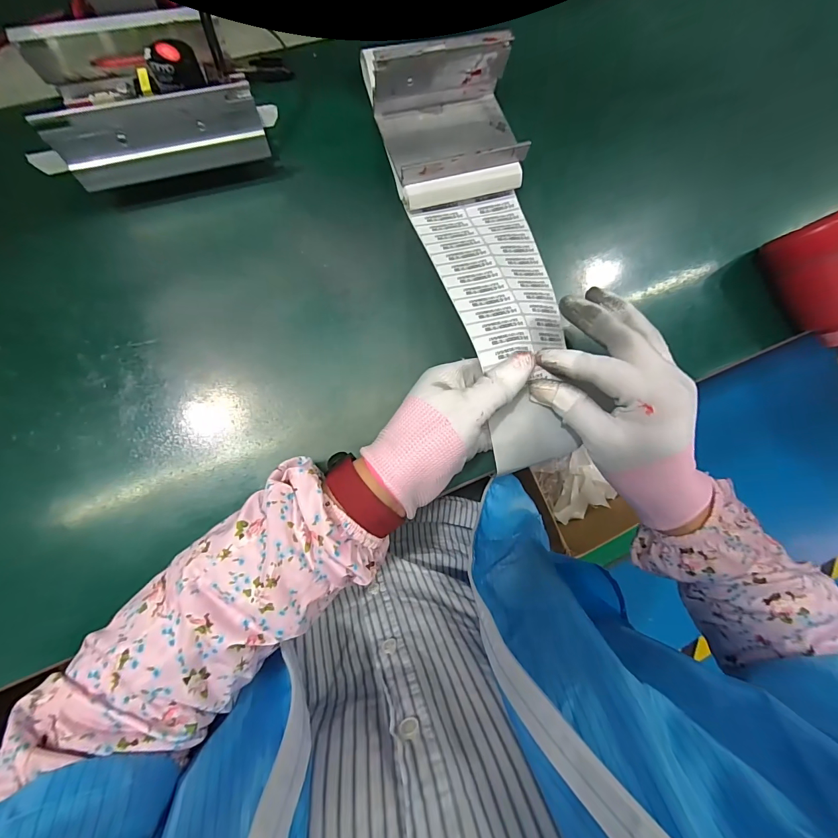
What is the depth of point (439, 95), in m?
0.283
